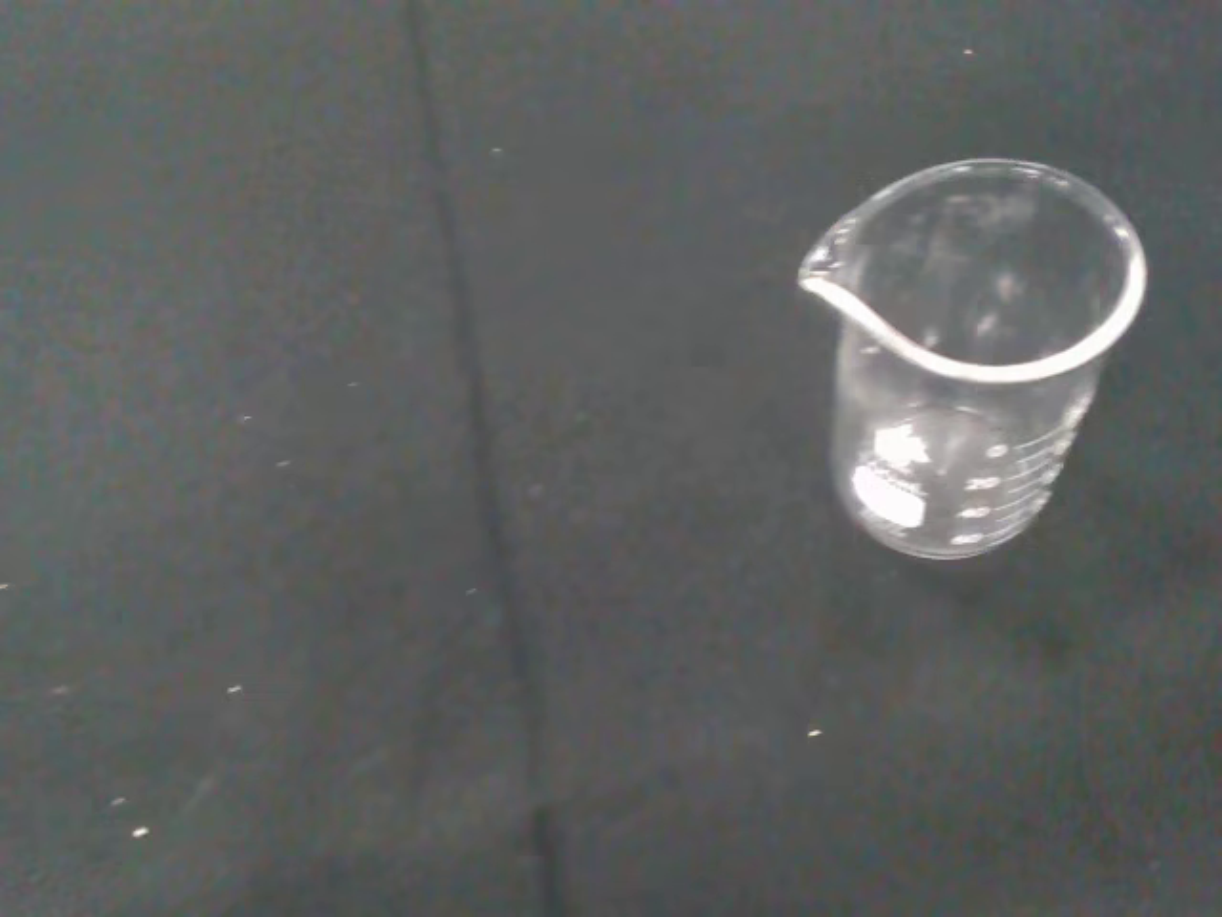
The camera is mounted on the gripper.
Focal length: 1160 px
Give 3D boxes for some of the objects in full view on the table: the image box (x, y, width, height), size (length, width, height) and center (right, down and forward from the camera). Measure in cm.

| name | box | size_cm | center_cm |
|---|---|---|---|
| clear glass beaker | [798, 160, 348, 400] | [5.4, 5.2, 7.7] | [7.3, -1.6, 24.7] |

